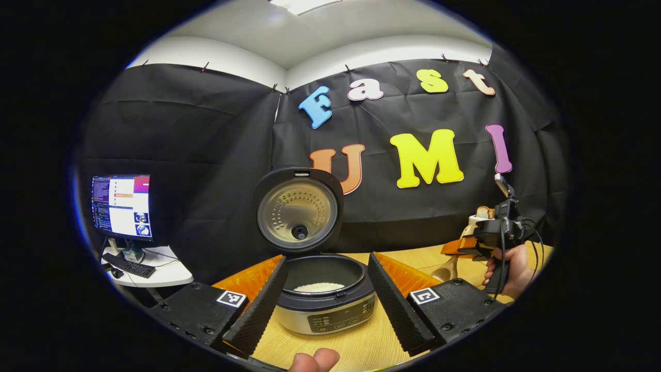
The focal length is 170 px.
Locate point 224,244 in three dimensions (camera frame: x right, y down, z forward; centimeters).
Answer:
(-54.7, 34.1, 69.0)

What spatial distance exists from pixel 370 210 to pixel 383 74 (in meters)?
0.887

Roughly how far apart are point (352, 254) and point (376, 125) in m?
0.714

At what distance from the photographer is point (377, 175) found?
724mm

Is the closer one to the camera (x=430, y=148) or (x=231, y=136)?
(x=430, y=148)

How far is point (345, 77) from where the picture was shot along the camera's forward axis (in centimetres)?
82.8

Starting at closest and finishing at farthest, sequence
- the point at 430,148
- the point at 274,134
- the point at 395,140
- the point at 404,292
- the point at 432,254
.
the point at 404,292 < the point at 432,254 < the point at 430,148 < the point at 395,140 < the point at 274,134

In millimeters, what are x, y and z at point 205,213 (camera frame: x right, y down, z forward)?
(-634, 148, 658)

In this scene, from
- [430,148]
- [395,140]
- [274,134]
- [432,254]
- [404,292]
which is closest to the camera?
[404,292]

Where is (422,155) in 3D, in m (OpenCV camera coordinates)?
(0.413, -0.159, 0.626)

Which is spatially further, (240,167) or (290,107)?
(290,107)

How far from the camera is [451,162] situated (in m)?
0.568

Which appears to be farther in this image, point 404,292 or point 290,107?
point 290,107

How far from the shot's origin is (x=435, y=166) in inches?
23.69

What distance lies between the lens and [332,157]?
2.731 ft

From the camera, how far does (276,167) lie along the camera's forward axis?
91.2 centimetres

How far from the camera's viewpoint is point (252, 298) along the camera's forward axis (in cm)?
6.8

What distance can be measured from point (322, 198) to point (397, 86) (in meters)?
0.829

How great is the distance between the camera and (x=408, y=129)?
0.659 m

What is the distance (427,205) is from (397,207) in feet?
0.461

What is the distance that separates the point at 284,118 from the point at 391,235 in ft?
3.329

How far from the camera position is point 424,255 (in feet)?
1.761

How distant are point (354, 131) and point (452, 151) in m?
0.499
